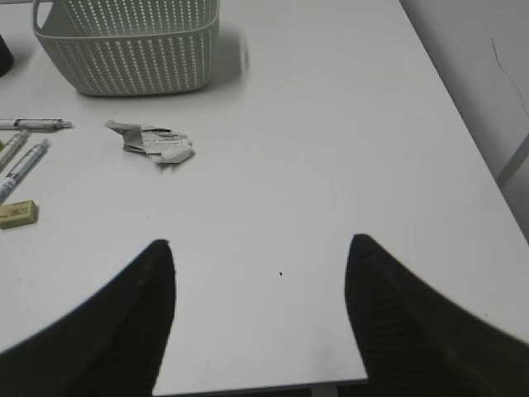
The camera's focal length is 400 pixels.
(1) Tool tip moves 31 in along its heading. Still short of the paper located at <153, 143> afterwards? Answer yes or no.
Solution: No.
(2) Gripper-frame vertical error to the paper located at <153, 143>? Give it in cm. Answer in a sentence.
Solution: The up/down offset of the paper located at <153, 143> from the tool axis, in the gripper's frame, is 7.3 cm down.
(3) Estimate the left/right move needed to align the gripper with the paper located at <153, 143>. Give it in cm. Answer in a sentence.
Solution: The TCP must translate sideways to align with the paper located at <153, 143>, by 11.4 cm to the left.
